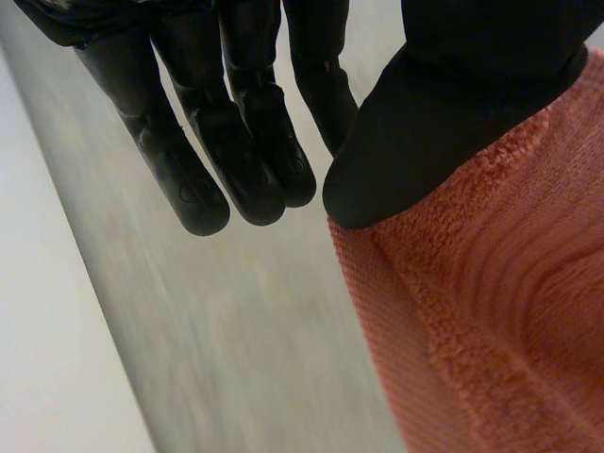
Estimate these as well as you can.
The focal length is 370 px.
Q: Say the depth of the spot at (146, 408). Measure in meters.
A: 0.568 meters.
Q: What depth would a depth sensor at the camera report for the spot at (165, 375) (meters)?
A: 0.577 meters.
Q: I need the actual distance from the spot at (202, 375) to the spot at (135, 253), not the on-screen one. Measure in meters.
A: 0.234 meters.
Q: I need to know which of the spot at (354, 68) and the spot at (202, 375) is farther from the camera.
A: The spot at (354, 68).
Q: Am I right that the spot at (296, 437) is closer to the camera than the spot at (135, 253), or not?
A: Yes.
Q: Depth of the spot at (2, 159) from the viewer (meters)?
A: 0.575 meters.
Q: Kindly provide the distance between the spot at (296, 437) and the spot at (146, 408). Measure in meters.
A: 0.236 meters.
